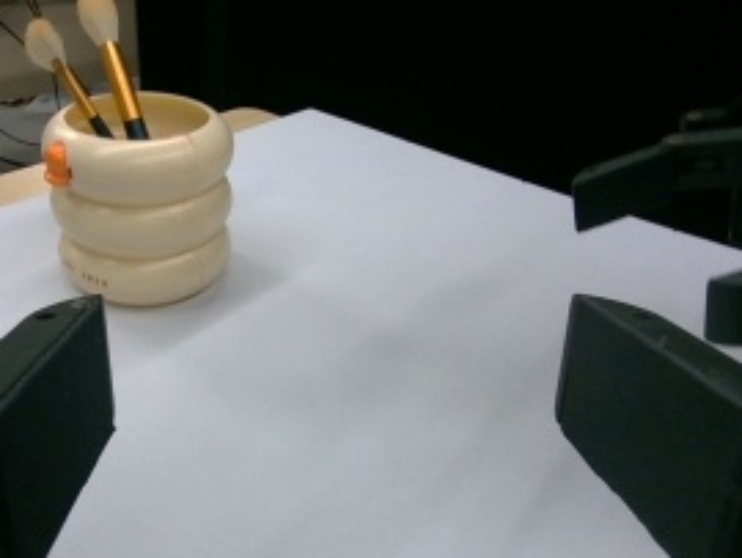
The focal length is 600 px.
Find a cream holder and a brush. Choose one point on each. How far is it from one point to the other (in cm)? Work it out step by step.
Cream holder: at (141, 193), depth ≈ 29.6 cm
Brush: at (97, 4), depth ≈ 32.9 cm
Offset in the image plane ≈ 11.6 cm
Depth offset = 32.9 - 29.6 = 3.3 cm
Total distance = √(offset in the image plane² + depth offset²) = √(11.6² + 3.3²) = 12.1 cm
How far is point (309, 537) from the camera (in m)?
0.231
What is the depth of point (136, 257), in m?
0.318
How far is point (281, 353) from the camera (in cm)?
31.9
